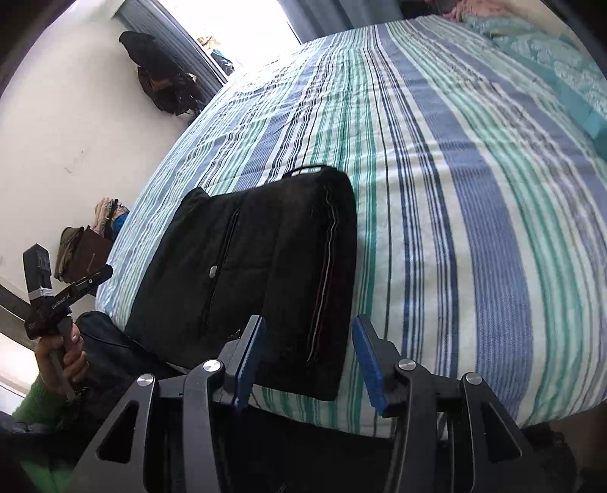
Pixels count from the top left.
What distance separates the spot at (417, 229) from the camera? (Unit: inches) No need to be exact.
8 in
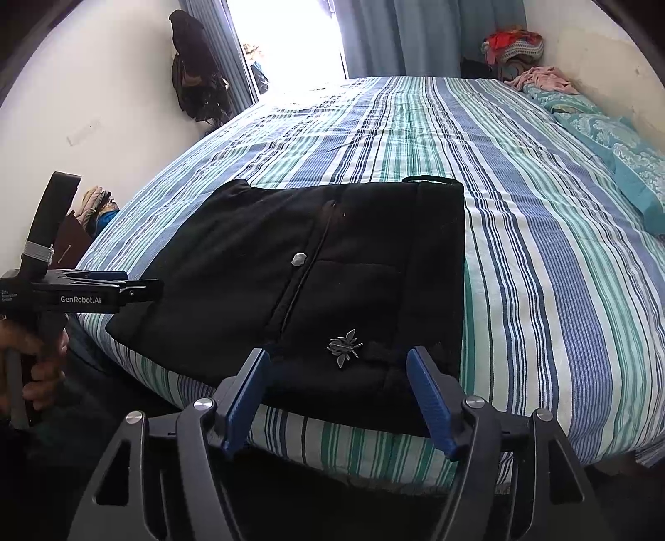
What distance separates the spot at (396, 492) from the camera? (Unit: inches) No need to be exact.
6 in
